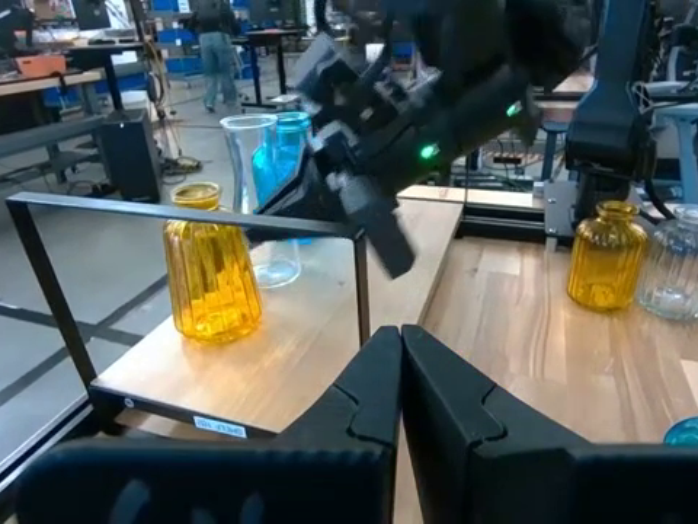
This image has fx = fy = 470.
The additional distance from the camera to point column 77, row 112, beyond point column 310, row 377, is 3.48 meters.
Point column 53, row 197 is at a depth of 0.25 meters.
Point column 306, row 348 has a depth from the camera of 0.35 meters.
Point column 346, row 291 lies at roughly 0.42 meters from the camera.
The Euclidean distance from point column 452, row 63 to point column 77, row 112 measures 4.31 meters.
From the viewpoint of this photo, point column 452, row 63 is 0.27 meters away.
